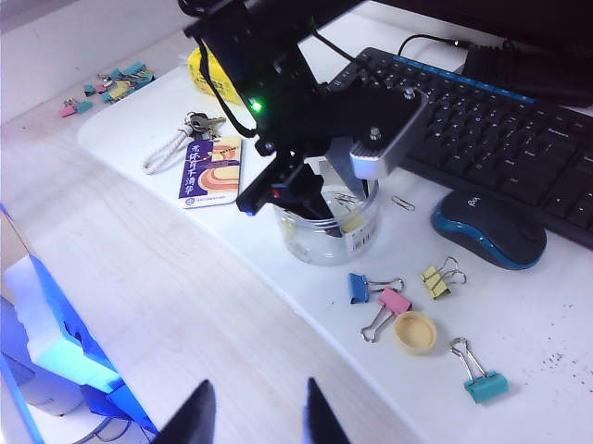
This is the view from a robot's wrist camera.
Prompt: Please tell me whether the table near <519, 315> or the surface at <129, 151> is farther from the camera.
Response: The surface at <129, 151>.

Prompt: Estimate how far the table near <519, 315> lies from the surface at <13, 294> in the physical scene. Roughly is fine.
Response: Roughly 34 in.

Prompt: What's the length of the vector from the surface at <307, 381> to the surface at <129, 151>? Roughly is fine.
Response: Roughly 15 in.

Prompt: Need the camera-distance difference: the surface at <13, 294> minus the surface at <307, 381>. Roughly is fine.
Response: Roughly 16 in.

Prompt: Distance of the surface at <517, 84> relative to the surface at <521, 307>? Roughly is fine.
Response: Roughly 11 in.

Prompt: Pick the nearer of the surface at <398, 376> and the surface at <243, 56>.
Response: The surface at <243, 56>.

